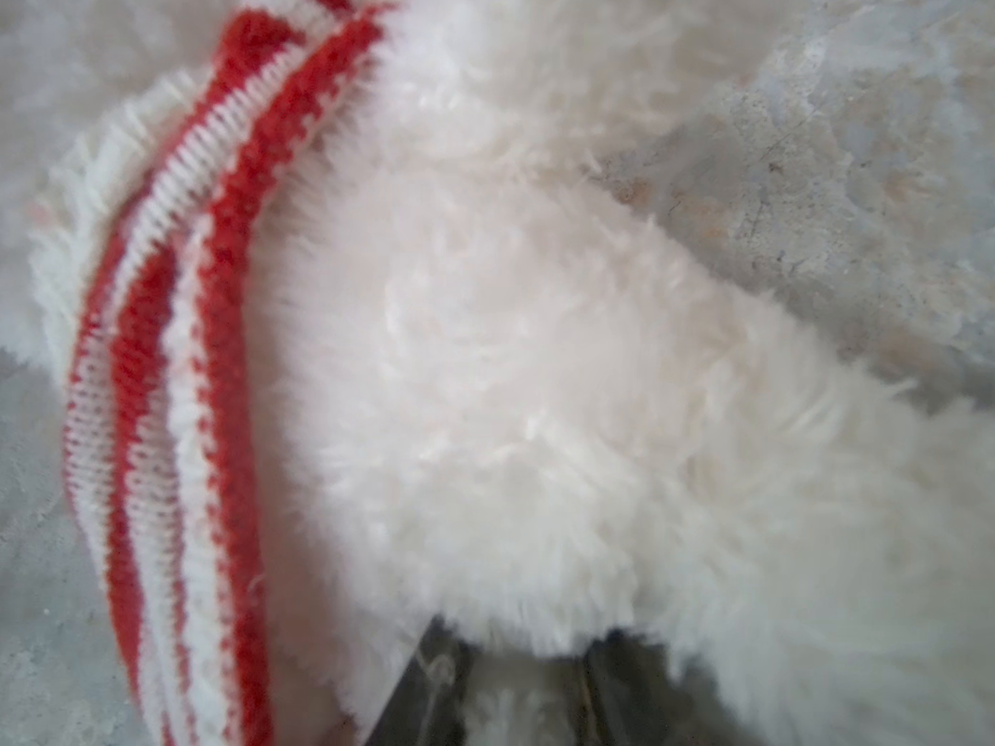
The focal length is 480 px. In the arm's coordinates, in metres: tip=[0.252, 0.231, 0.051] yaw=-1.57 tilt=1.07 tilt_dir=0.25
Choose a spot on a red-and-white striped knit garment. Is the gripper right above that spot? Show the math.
Red-and-white striped knit garment: pixel (158, 418)
Where the gripper would land: (569, 636)
Gap right in the image ≈ -0.042 m
Gap up in the image ≈ 0.028 m
Image right, in the arm's axes = (cos(yaw), sin(yaw)) = (cos(-1.57), sin(-1.57)) = (0.001, -1.000)
Image up, in the arm's axes = (-sin(yaw), cos(yaw)) = (1.000, 0.001)
Move = gap right × image right + gap up × image up = -0.042 × (0.001, -1.000) + 0.028 × (1.000, 0.001) = (0.028, 0.042) m
Target = tip + move = (0.252, 0.231) + (0.028, 0.042) = (0.280, 0.273) m
Distance to move = √(0.028² + 0.042²) = 0.050 m
Lined up (within 0.02 m)? 0.050 ≥ 0.02, so no
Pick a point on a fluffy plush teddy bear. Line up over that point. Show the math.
Fluffy plush teddy bear: pixel (516, 328)
Where the gripper would land: (569, 636)
Gap right in the image ≈ 0.019 m, ignoring height (the point only appears left of the landing spot because of the viewpoint)
Gap up in the image ≈ 0.036 m
Image right, in the arm's axes = (cos(yaw), sin(yaw)) = (cos(-1.57), sin(-1.57)) = (0.001, -1.000)
Image up, in the arm's axes = (-sin(yaw), cos(yaw)) = (1.000, 0.001)
Move = gap right × image right + gap up × image up = 0.019 × (0.001, -1.000) + 0.036 × (1.000, 0.001) = (0.036, -0.019) m
Target = tip + move = (0.252, 0.231) + (0.036, -0.019) = (0.288, 0.212) m
Distance to move = √(0.036² + (-0.019)²) = 0.041 m
Lined up before the move (within 0.02 m)? 0.041 ≥ 0.02, so no
